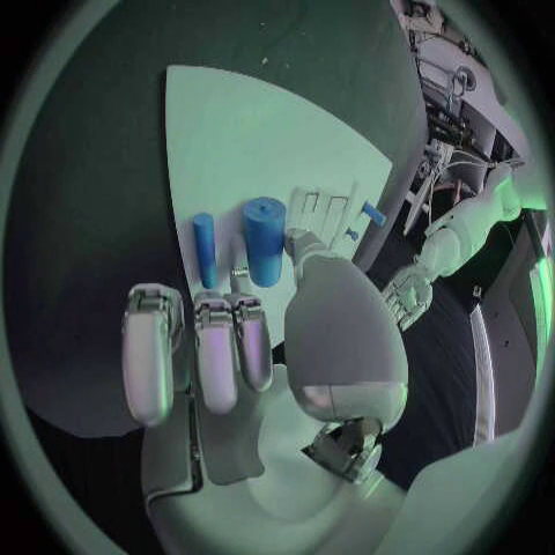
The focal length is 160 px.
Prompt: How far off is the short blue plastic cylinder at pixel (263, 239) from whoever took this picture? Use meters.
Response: 0.118

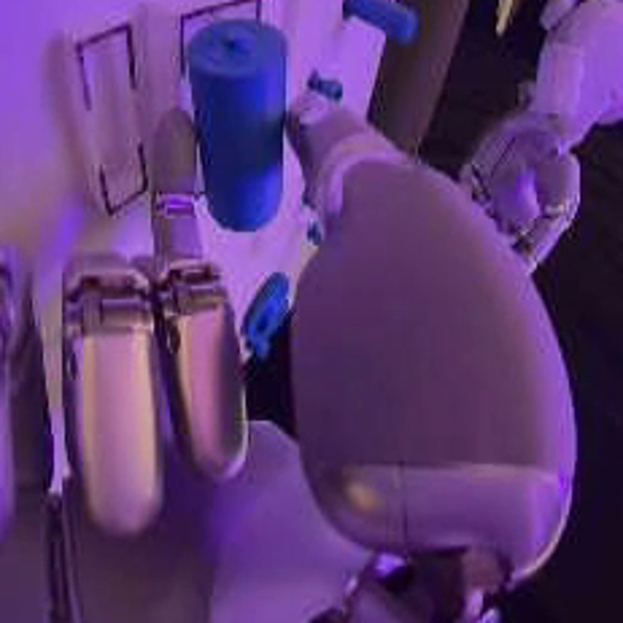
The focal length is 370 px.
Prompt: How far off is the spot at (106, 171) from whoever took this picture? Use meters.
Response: 0.112

